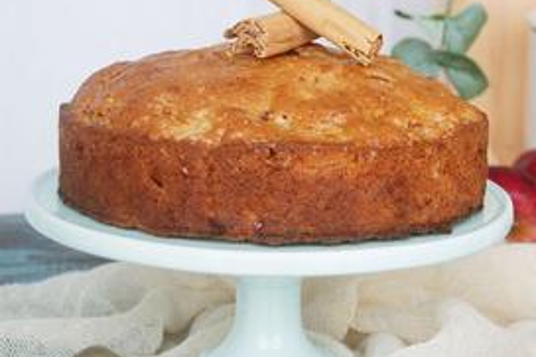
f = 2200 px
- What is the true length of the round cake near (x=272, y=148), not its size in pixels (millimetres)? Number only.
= 200
